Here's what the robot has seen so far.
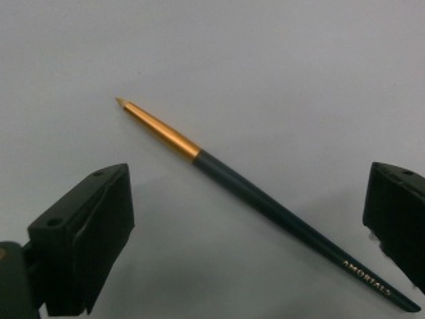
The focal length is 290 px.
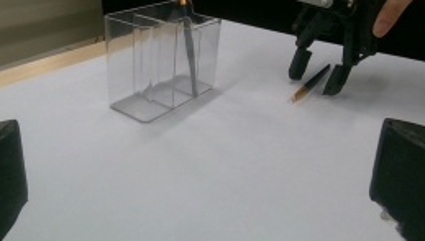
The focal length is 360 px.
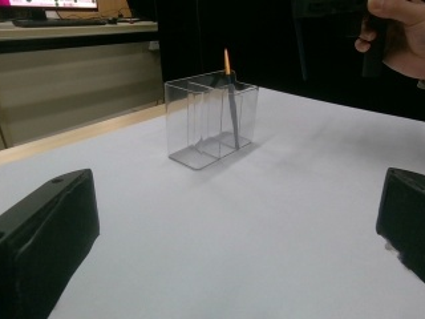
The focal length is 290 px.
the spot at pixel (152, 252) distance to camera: 0.238 meters
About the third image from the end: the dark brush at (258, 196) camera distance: 0.115 meters
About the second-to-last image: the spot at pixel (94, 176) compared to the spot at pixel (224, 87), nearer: the spot at pixel (94, 176)
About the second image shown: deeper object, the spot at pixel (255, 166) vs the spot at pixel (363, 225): the spot at pixel (255, 166)
